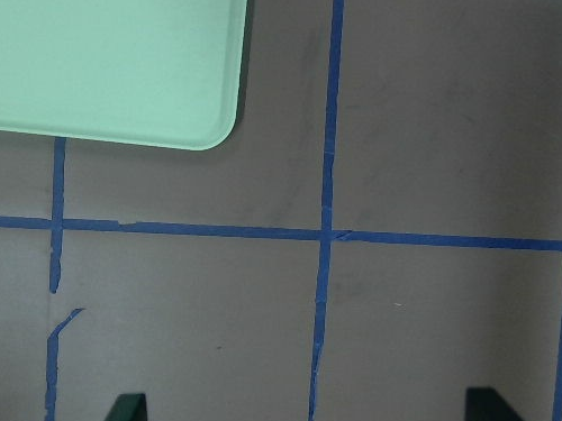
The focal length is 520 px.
real distance the spot at <41, 129> to the spot at <220, 145> ... 16 centimetres
real distance the spot at <218, 75> to the spot at <205, 170> ... 9 centimetres
real distance the spot at <157, 149> to the spot at <111, 185> ... 5 centimetres
distance camera to the spot at <218, 75> ... 47 centimetres
depth of the spot at <220, 145> ... 47 centimetres
